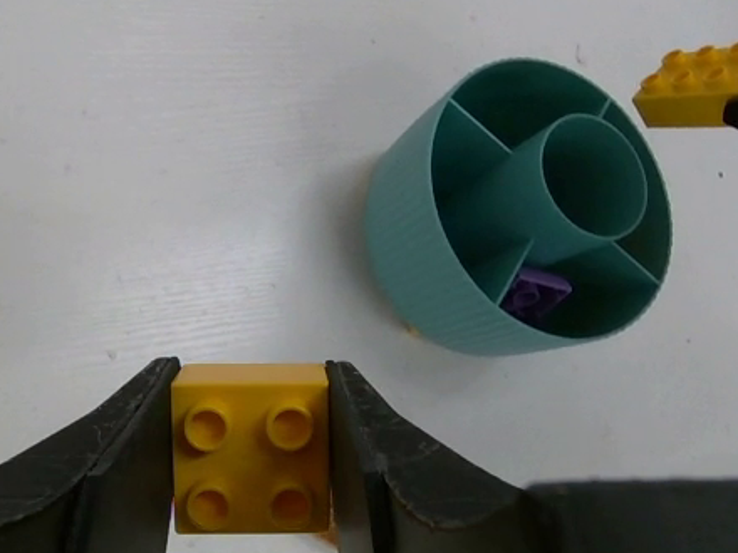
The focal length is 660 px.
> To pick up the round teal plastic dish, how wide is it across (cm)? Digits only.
16.3
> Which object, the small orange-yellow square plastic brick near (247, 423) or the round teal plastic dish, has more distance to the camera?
round teal plastic dish
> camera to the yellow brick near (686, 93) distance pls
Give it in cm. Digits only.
28.8
